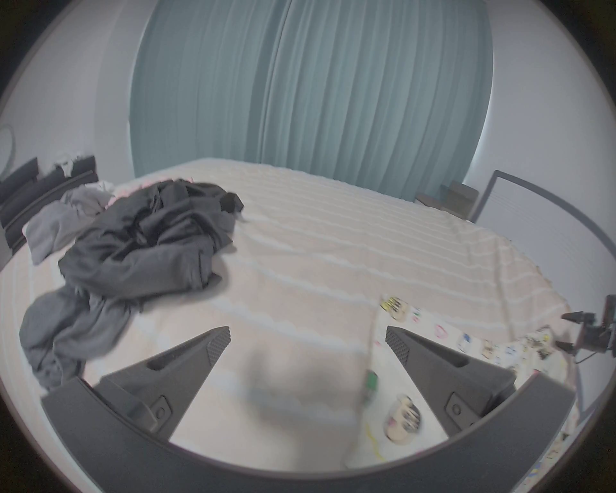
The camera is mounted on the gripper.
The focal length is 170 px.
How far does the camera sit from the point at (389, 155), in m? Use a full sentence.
By my estimate, the point at (389, 155) is 1.064 m from the camera.
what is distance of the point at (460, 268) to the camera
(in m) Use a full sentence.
From the lens, the point at (460, 268) is about 0.369 m away.
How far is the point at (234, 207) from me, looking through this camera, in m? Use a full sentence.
From the viewpoint of this photo, the point at (234, 207) is 0.310 m away.
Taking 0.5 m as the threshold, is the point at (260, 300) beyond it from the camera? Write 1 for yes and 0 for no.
0
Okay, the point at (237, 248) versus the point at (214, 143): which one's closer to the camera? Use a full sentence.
Between the point at (237, 248) and the point at (214, 143), the lens is nearest to the point at (237, 248).
